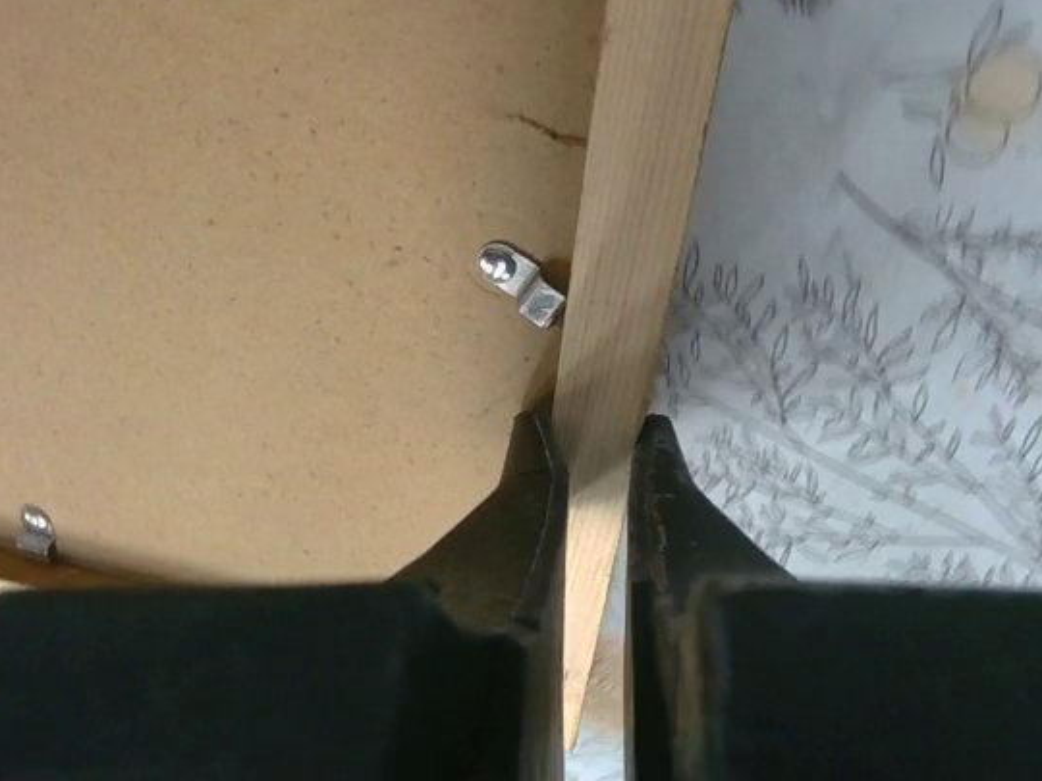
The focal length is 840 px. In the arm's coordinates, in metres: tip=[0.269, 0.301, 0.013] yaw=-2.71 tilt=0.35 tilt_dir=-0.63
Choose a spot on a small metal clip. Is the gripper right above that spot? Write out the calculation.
Small metal clip: at (508, 269)
Going straight down, the gripper lands at: (604, 412)
Gap right in the image ~ -0.015 m
Gap up in the image ~ 0.029 m
Image right, in the arm's axes = (cos(yaw), sin(yaw)) = (cos(-2.71), sin(-2.71)) = (-0.908, -0.418)
Image up, in the arm's axes = (-sin(yaw), cos(yaw)) = (0.418, -0.908)
Move = gap right * image right + gap up * image up = -0.015 * (-0.908, -0.418) + 0.029 * (0.418, -0.908) = (0.026, -0.020) m
Target = tip + move = (0.269, 0.301) + (0.026, -0.020) = (0.295, 0.281) m
Length of the move = sqrt(0.026**2 + (-0.020)**2) = 0.033 m
Lined up (within 0.02 m)? 0.033 >= 0.02, so no
